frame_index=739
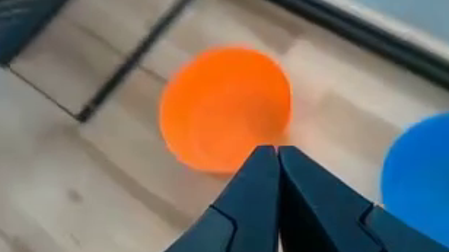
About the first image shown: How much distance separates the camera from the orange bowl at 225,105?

around 459 mm

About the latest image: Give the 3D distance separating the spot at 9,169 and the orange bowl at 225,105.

around 233 mm

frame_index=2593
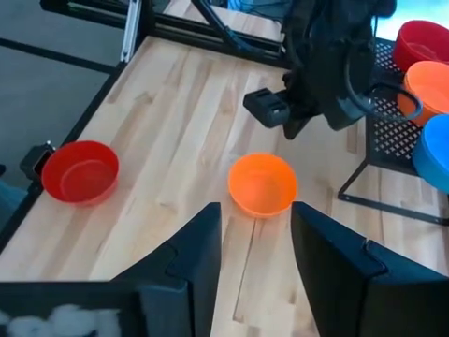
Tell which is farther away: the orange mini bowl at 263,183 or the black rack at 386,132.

the orange mini bowl

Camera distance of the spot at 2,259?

around 461 mm

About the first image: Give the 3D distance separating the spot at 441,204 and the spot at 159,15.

around 345 mm

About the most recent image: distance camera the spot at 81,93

around 1736 mm

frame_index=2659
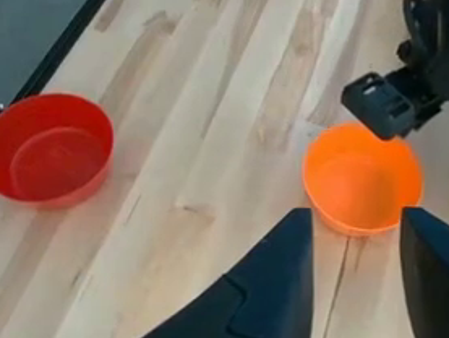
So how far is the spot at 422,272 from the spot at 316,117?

around 510 mm

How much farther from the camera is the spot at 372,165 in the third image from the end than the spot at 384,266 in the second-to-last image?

342 mm

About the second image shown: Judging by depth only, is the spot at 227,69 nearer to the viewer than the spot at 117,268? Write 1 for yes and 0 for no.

0

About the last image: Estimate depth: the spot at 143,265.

around 513 mm

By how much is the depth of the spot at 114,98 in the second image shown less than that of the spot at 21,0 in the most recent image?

1187 mm

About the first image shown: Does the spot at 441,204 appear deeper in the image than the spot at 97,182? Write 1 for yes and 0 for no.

0

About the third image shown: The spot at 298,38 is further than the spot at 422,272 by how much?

around 559 mm

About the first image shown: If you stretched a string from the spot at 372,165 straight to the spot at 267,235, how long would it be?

around 359 mm

